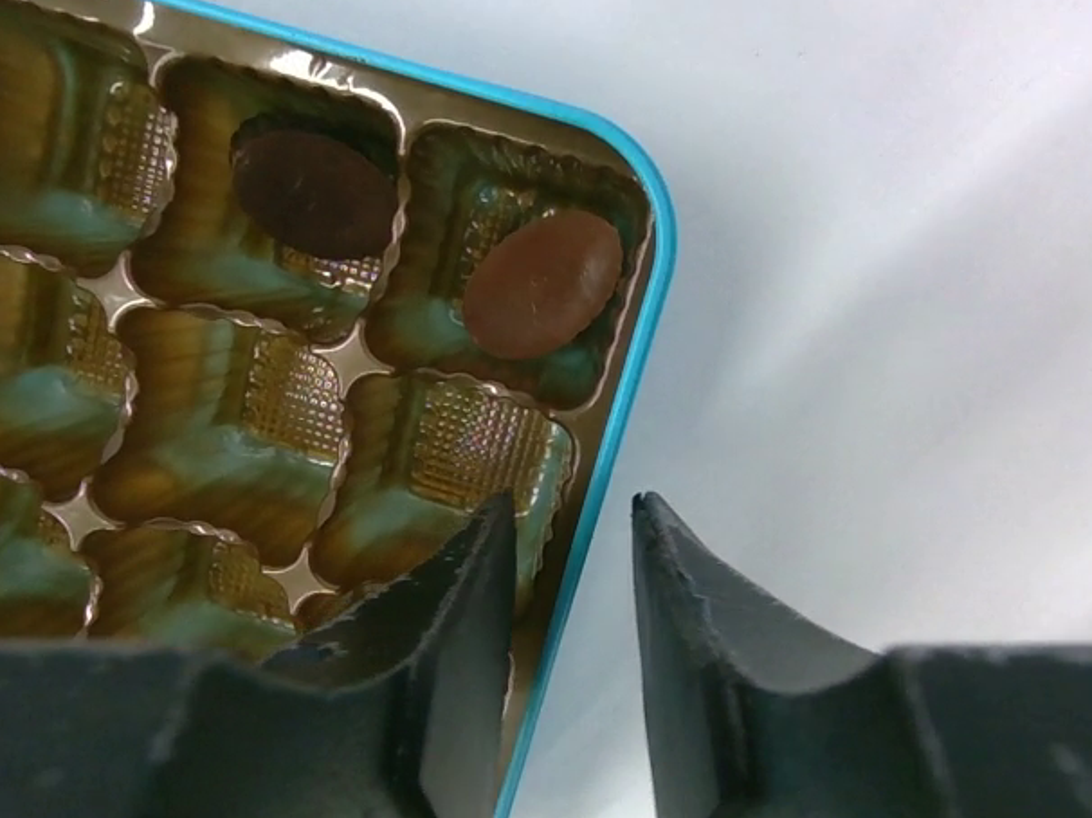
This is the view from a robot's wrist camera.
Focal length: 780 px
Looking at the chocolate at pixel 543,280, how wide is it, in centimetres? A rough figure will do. ~2 centimetres
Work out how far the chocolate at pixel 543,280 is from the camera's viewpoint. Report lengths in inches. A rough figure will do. ~6 inches
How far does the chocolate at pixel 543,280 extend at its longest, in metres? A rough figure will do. ~0.03 metres
